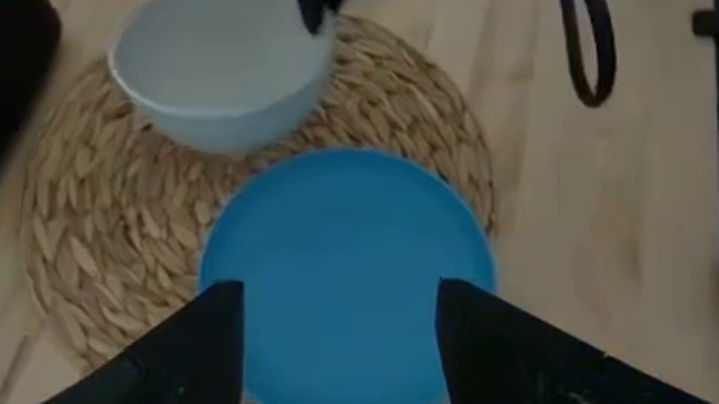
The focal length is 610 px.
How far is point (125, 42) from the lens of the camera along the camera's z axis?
0.436 metres

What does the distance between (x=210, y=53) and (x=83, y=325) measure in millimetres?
226

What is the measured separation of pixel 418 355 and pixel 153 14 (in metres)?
0.313

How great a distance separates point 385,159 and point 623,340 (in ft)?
0.690

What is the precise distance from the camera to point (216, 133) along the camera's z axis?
409 mm

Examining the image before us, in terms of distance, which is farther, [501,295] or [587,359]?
[501,295]

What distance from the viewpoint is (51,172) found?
476 millimetres

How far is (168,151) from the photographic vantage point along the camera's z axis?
49.1 centimetres

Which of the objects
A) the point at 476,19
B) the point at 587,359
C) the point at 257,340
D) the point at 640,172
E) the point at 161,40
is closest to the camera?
the point at 587,359

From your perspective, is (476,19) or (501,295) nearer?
(501,295)

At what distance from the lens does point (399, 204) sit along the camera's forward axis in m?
0.459

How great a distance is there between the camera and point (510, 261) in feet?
1.546

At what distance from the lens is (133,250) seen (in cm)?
45.1

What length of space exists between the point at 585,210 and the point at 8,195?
0.462m

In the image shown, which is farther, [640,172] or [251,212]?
[640,172]

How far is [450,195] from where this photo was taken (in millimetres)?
445

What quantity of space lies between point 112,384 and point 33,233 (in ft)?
1.472

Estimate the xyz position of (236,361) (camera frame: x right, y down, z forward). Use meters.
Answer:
(-0.019, 0.025, 0.092)

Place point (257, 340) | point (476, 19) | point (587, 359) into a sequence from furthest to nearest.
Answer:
point (476, 19)
point (257, 340)
point (587, 359)

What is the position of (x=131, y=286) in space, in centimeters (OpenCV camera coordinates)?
(-16.9, 6.2, 43.5)

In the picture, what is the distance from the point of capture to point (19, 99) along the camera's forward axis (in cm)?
48.7

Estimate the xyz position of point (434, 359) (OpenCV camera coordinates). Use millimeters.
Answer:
(48, 102, 402)

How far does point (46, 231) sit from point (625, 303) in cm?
43.7
